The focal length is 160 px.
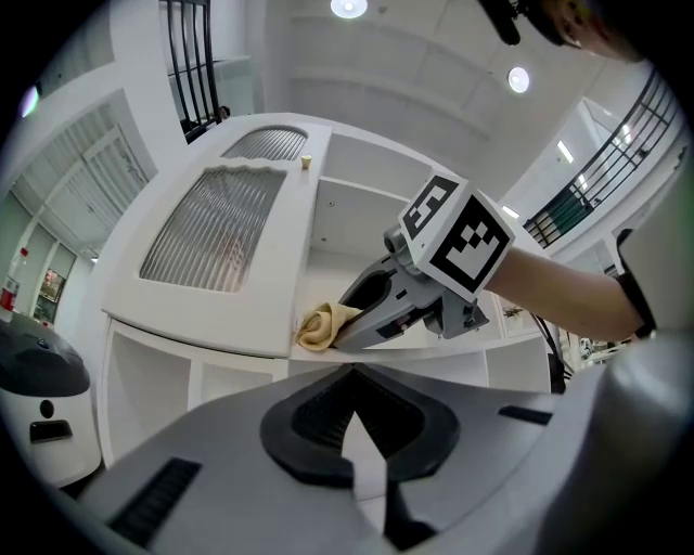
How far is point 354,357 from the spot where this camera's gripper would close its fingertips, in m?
0.076

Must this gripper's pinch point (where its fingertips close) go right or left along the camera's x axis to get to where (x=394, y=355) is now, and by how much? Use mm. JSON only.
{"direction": "right", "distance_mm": 48}

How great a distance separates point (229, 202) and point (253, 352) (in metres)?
0.232

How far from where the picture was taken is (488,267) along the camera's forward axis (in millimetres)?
100

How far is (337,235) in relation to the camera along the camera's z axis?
0.449m

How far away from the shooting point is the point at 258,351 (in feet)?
0.465

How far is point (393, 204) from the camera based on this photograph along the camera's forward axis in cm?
34.4

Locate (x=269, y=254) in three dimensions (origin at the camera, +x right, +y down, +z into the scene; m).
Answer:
(-0.097, -0.032, 0.186)

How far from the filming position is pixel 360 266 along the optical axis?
523mm

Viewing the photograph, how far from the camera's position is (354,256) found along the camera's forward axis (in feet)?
1.746

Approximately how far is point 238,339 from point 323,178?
0.313 metres

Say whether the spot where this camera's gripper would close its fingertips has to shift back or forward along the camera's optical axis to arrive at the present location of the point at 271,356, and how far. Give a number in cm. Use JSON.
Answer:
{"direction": "forward", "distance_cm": 3.6}

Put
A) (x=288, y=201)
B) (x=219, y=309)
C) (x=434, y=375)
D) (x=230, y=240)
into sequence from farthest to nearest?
1. (x=434, y=375)
2. (x=288, y=201)
3. (x=230, y=240)
4. (x=219, y=309)

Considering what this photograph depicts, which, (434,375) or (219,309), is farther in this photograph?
(434,375)

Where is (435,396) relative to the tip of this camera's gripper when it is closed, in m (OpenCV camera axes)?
(0.030, -0.002, -0.051)

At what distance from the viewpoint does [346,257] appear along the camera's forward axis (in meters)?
0.523

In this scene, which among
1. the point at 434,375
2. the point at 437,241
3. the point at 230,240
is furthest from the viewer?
the point at 434,375

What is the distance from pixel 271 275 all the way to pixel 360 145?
1.802ft

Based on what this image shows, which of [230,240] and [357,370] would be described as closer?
[357,370]

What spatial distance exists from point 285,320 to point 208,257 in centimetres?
13.6

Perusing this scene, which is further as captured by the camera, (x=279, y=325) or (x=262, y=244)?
(x=262, y=244)

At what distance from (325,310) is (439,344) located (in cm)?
45.6

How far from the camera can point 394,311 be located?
0.438ft

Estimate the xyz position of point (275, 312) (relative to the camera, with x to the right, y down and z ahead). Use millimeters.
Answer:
(-77, 34, 162)

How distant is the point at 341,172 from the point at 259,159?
0.364 meters

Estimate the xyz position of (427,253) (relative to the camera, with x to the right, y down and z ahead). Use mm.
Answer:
(48, -17, 95)

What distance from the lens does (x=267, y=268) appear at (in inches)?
7.03
